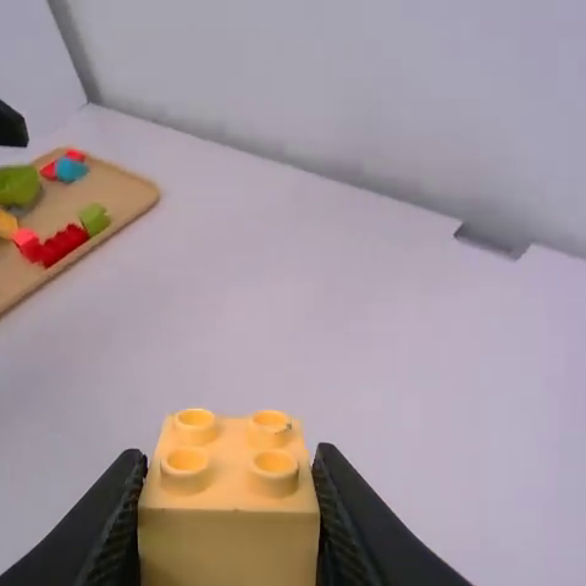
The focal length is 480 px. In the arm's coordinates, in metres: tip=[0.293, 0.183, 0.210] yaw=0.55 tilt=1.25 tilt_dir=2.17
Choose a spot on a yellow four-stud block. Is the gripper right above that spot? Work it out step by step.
Yellow four-stud block: pixel (228, 542)
Spot straight below the gripper: (230, 474)
Error right in the picture ≈ 0.000 m
Error up in the picture ≈ -0.013 m
Picture right, in the arm's axes = (cos(yaw), sin(yaw)) = (cos(0.55), sin(0.55)) = (0.853, 0.523)
Picture up, in the arm's axes = (-sin(yaw), cos(yaw)) = (-0.523, 0.853)
Move = error right × picture right + error up × picture up = 0.000 × (0.853, 0.523) + (-0.013) × (-0.523, 0.853) = (0.007, -0.011) m
New position = tip + move = (0.293, 0.183) + (0.007, -0.011) = (0.300, 0.172) m
Length of the move = √(0.007² + (-0.011)²) = 0.013 m
Lined up (within 0.02 m)? 0.013 < 0.02, so yes
